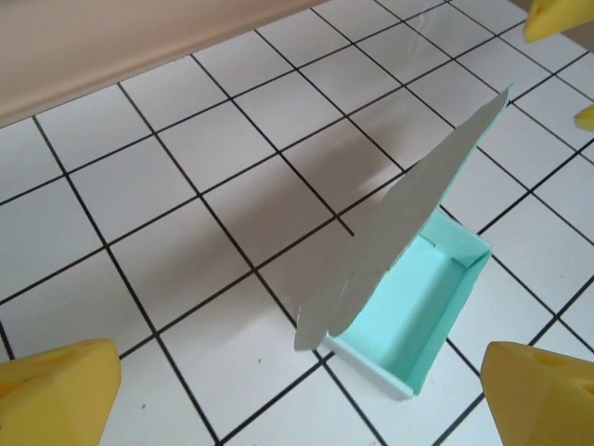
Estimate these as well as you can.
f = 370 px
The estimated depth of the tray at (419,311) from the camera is three hundred thirty millimetres.
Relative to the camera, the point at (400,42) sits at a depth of five hundred nineteen millimetres.
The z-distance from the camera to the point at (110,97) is four hundred thirty-two millimetres.
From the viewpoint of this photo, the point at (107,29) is four hundred twenty-six millimetres away.
